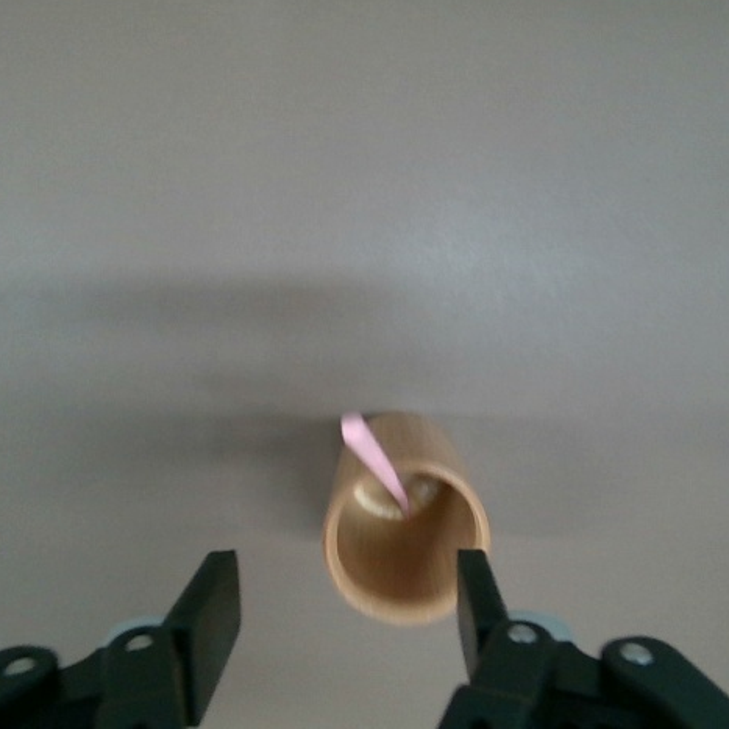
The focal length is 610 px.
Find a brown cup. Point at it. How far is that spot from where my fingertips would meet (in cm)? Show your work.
Where the fingertips would meet: pixel (346, 576), depth ≈ 16.4 cm
Brown cup: pixel (391, 564), depth ≈ 34.7 cm
Ahead = object depth - fingertip depth = 34.7 - 16.4 = 18.3 cm
Right of the fingertips ≈ 1.4 cm
Down from the fingertips ≈ 6.0 cm
Distance = sqrt(ahead^2 + right^2 + down^2) = sqrt(18.3^2 + 1.4^2 + 6.0^2) = 19.3 cm
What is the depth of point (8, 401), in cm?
40.3
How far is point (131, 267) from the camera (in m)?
0.394
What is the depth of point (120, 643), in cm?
11.3
